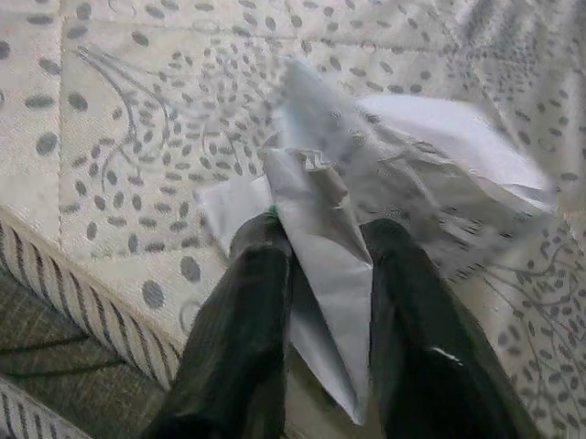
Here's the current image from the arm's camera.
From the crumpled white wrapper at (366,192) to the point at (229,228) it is 0.044m.
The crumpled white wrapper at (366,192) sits 0.098m from the camera.
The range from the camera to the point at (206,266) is 0.110m.
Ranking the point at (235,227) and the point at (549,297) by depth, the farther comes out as the point at (549,297).
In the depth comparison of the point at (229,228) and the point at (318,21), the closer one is the point at (229,228).
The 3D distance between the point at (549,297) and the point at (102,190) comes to 0.163m.
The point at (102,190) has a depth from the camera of 0.114m.
